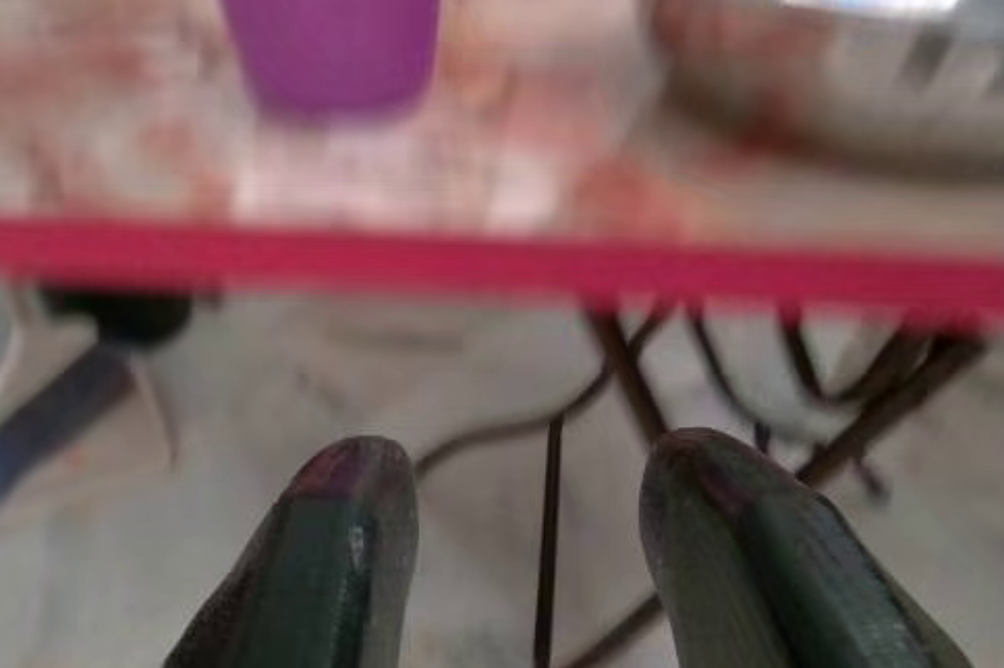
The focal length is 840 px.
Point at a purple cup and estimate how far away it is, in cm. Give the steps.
Pixel: (324, 3)
Endpoints: (225, 12), (438, 12)
Span in pixels = 438 - 225 = 213 px
Actual span: about 5.6 cm
Distance from the camera = focal length * actual span / span in pixels = 840 * 5.6 / 213 = 22.1 cm
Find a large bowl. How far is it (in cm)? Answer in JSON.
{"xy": [878, 23], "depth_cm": 16.3}
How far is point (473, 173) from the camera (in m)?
0.204
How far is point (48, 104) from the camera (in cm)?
24.5
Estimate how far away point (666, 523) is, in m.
0.093
